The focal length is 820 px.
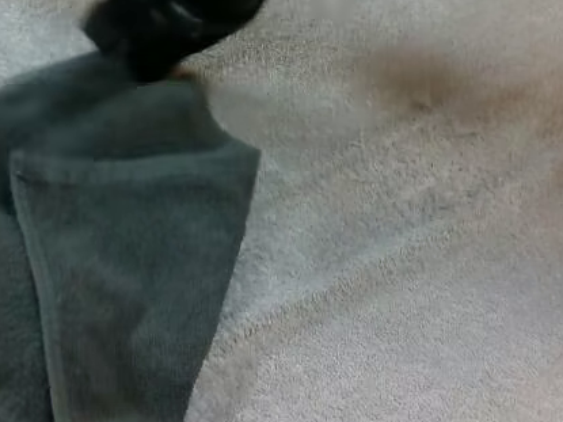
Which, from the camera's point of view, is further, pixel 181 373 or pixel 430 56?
pixel 430 56

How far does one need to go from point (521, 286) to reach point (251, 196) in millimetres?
176

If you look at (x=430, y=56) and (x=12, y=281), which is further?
(x=430, y=56)

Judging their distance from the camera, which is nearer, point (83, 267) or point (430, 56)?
point (83, 267)

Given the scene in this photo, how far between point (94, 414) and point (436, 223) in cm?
23.2

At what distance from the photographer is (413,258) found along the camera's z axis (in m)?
0.491

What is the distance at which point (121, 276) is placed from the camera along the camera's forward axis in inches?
16.30

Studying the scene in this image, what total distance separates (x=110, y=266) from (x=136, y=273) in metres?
0.014

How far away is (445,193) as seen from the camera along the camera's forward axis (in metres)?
0.508

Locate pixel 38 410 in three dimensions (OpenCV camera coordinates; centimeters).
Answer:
(-10.8, 8.9, 37.0)

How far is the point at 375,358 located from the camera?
1.487 feet

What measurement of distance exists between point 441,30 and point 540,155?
12.2 cm

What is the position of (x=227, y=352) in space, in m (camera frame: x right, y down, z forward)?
(-0.028, 0.073, 0.425)

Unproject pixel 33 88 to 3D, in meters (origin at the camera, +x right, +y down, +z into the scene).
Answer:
(-0.138, -0.068, 0.462)

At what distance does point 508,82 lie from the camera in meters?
0.581

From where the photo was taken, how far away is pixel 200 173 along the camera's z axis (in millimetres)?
456

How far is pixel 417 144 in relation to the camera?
52.9cm

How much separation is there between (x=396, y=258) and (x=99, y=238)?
0.175 m

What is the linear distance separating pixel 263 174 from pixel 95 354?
15.0 cm

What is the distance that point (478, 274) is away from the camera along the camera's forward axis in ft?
1.622

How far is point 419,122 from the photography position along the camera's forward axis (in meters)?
0.541
